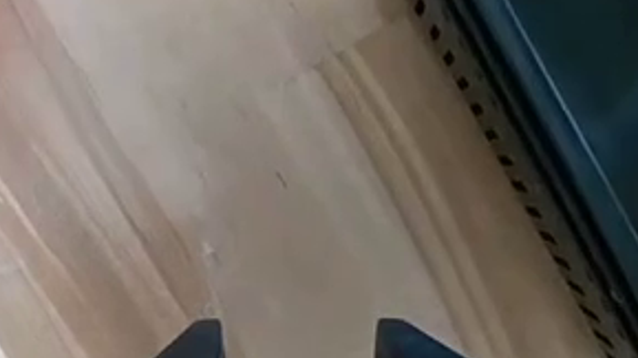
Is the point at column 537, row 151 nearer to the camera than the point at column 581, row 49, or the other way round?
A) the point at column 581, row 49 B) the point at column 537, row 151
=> B
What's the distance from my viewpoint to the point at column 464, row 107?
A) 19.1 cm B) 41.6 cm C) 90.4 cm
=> A
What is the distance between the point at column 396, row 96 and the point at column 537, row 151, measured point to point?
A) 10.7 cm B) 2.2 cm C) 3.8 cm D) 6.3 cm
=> D
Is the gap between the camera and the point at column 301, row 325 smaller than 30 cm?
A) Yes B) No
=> A
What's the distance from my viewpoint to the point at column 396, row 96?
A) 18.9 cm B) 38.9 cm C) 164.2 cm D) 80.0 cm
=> A
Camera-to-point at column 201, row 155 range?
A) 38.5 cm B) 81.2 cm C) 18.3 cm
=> C
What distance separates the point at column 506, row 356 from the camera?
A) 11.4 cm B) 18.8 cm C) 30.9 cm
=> B
